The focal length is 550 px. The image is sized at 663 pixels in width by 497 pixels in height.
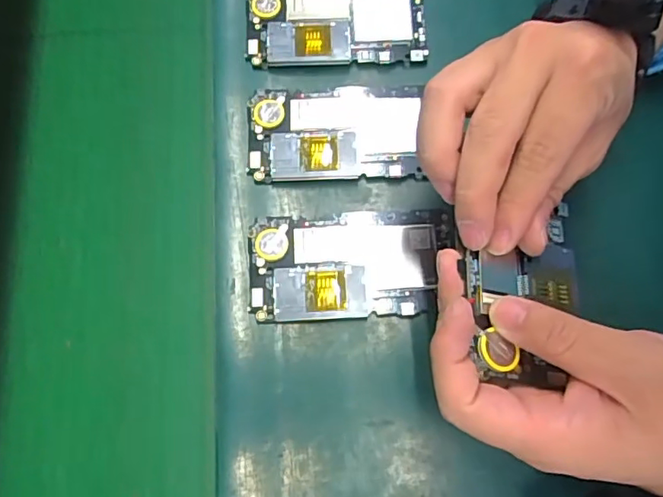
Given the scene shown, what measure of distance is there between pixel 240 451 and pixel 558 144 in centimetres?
23.3

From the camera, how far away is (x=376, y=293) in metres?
0.336

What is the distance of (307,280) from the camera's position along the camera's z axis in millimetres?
338

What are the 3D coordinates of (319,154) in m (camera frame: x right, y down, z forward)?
(-0.008, -0.061, 0.362)

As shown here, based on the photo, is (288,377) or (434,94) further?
(288,377)

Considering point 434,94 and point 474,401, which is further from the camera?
point 434,94

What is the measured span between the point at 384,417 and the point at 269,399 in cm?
6.9

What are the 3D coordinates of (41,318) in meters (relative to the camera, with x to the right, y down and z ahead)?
(-0.184, 0.045, 0.356)

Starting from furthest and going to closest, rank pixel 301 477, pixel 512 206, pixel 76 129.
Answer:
1. pixel 76 129
2. pixel 301 477
3. pixel 512 206

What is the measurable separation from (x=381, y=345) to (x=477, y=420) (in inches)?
4.72

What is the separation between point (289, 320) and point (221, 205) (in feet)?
0.290

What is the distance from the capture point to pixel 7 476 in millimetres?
333

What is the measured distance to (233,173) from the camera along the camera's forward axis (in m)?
0.366

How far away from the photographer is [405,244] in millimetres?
345

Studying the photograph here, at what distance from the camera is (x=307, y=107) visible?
0.378 m

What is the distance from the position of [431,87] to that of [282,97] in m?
0.155

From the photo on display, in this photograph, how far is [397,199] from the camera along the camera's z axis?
0.360m

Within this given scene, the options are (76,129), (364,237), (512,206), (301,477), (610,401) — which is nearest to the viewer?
(610,401)

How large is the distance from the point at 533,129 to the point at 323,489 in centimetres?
22.3

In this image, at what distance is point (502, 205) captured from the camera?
24.5cm

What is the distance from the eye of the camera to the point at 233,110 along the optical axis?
380 millimetres

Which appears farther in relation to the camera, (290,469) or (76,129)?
(76,129)

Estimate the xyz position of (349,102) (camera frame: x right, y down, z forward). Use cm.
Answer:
(1.3, -9.9, 37.8)
